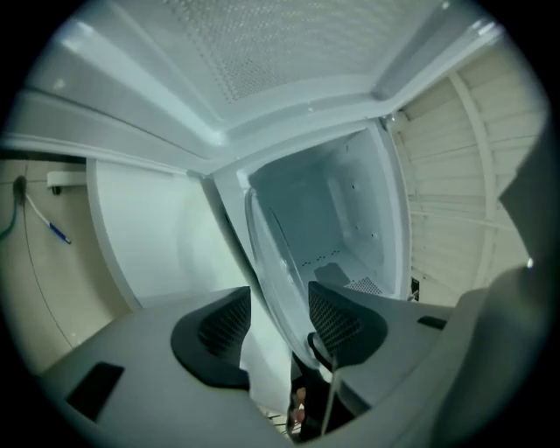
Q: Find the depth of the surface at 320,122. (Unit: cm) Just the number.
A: 9.6
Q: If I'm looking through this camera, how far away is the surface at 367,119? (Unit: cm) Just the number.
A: 11.7
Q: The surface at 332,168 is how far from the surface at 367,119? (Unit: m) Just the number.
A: 0.187
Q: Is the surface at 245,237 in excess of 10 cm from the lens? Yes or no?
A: yes
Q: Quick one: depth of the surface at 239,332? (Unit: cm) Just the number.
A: 7.7
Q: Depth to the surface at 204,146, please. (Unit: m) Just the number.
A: 0.077
